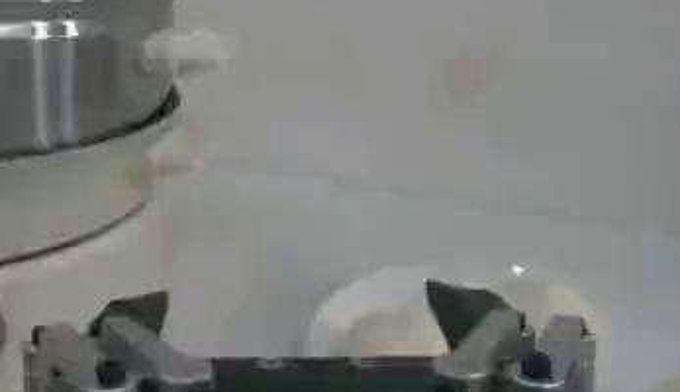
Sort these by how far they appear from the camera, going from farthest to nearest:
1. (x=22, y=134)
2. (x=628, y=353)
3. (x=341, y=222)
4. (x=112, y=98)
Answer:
(x=341, y=222)
(x=628, y=353)
(x=112, y=98)
(x=22, y=134)

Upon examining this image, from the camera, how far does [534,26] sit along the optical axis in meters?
0.654

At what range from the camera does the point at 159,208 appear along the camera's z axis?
1.402 ft

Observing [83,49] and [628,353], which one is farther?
[628,353]

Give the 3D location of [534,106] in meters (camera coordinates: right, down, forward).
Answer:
(0.199, -0.094, 0.684)

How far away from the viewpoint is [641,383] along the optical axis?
45.5 cm

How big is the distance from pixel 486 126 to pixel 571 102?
3.41 inches

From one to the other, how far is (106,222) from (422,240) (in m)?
0.337

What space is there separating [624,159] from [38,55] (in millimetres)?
607

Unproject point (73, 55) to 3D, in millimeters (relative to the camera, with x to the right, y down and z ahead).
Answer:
(-130, -68, 295)

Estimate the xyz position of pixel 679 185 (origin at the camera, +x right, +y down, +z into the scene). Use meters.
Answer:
(0.354, -0.013, 0.712)

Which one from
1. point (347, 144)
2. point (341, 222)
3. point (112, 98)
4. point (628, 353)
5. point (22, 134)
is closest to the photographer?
point (22, 134)

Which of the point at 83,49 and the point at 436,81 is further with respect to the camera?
the point at 436,81

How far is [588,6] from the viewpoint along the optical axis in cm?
64.4

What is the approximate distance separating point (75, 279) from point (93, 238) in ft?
0.079

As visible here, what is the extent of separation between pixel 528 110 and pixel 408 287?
11.15 inches

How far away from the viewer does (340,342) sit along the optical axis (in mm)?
422

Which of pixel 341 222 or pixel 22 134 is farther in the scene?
pixel 341 222

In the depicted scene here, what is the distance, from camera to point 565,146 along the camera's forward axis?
0.699m

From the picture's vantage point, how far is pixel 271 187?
2.296 feet

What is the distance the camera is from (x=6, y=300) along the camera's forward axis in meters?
0.313

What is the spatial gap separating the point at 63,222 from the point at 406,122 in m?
0.440

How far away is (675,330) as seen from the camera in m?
0.529
